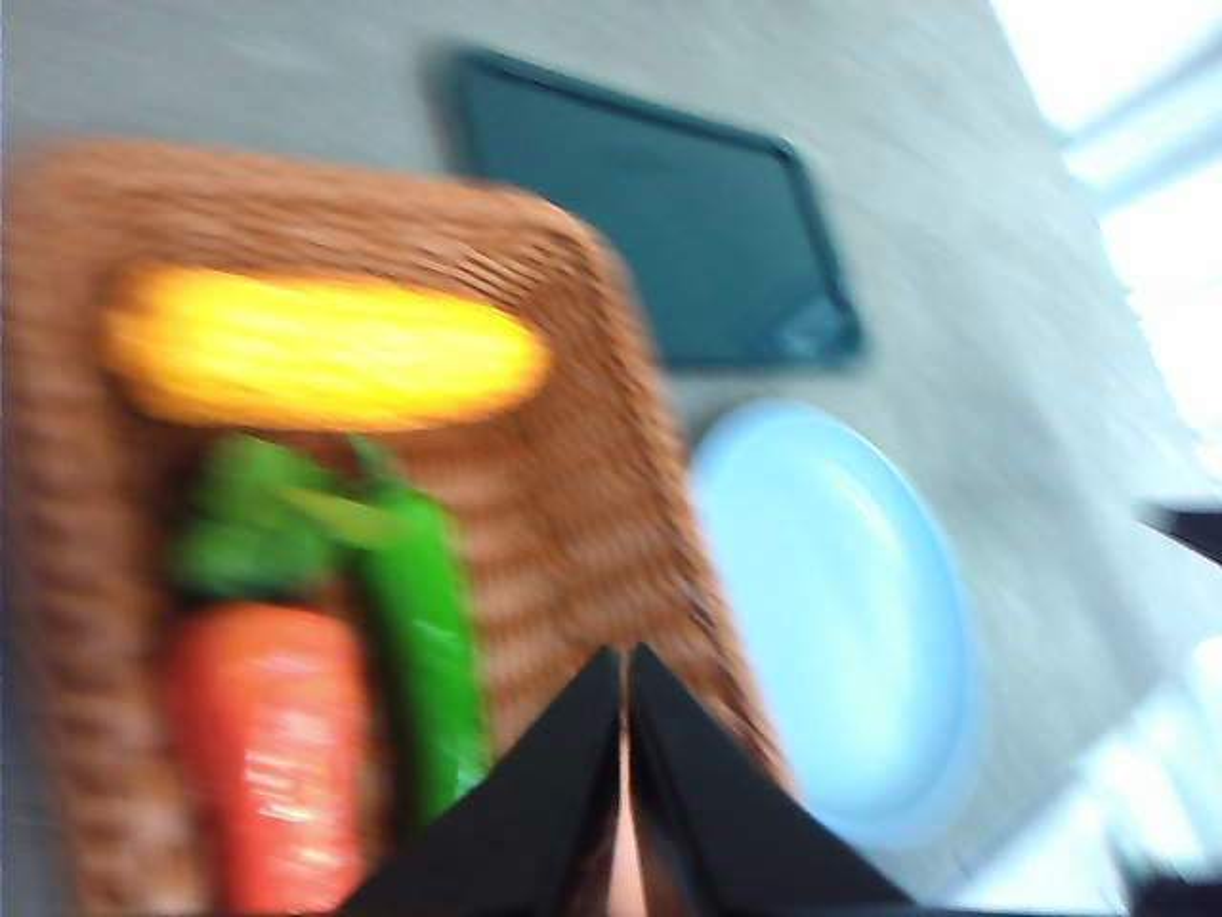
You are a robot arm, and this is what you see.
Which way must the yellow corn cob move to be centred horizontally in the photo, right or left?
right
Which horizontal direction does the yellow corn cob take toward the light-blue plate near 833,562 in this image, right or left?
right
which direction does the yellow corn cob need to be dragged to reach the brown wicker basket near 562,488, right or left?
right
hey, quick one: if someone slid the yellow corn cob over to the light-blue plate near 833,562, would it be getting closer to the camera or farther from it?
farther
